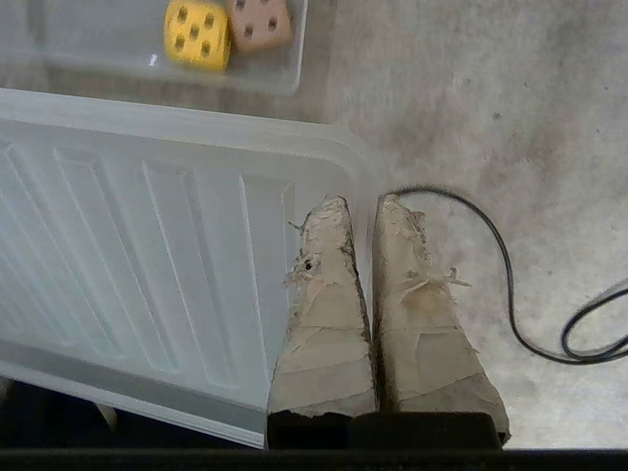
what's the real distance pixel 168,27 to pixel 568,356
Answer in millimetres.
624 millimetres.
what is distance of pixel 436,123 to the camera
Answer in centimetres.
43.6 centimetres.
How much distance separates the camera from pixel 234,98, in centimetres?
41.8 centimetres.
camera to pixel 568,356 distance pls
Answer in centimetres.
56.7 centimetres.
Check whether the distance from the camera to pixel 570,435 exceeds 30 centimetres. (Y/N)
Y.
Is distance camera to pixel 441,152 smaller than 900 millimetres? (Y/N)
Y.
